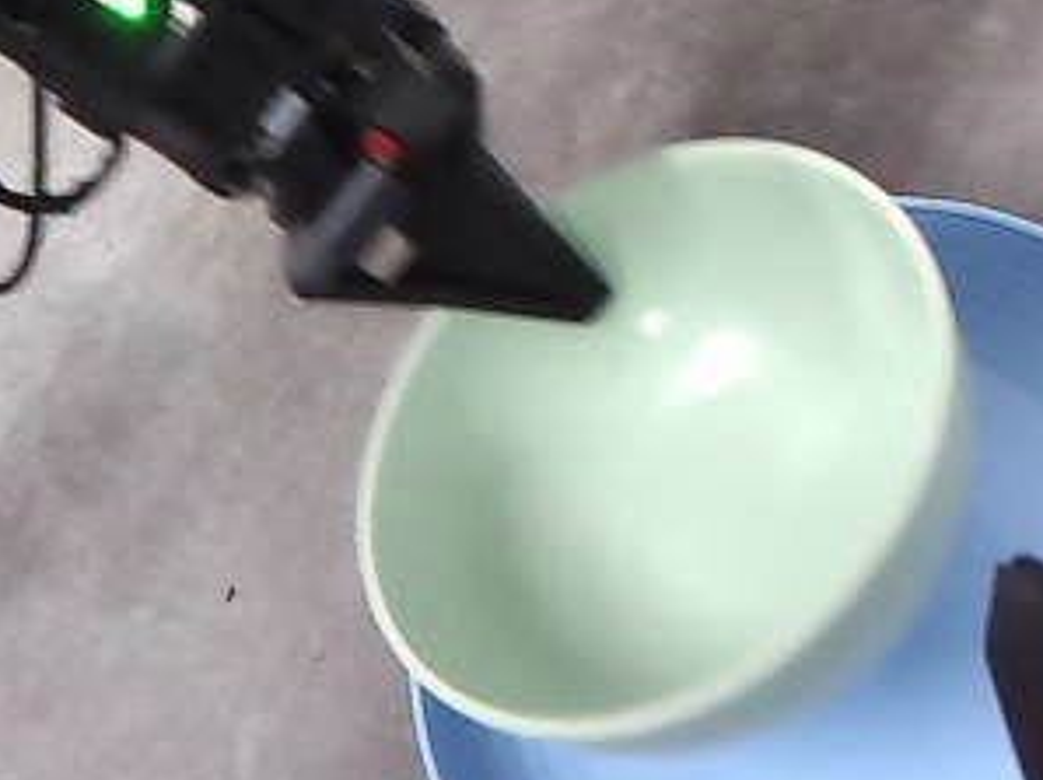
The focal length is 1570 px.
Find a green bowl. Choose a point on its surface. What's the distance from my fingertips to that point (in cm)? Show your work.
Where the fingertips would meet: pixel (422, 611), depth ≈ 12.3 cm
Green bowl: pixel (649, 519), depth ≈ 37.4 cm
Forward = object depth − fingertip depth = 37.4 − 12.3 = 25.1 cm
Right of the fingertips ≈ 5.6 cm
Down from the fingertips ≈ 3.8 cm
Straight-line distance = √(forward² + right² + down²) = √(25.1² + 5.6² + 3.8²) = 26.0 cm
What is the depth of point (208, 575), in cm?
48.3
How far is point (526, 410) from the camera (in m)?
0.386
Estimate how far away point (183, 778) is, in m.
0.445
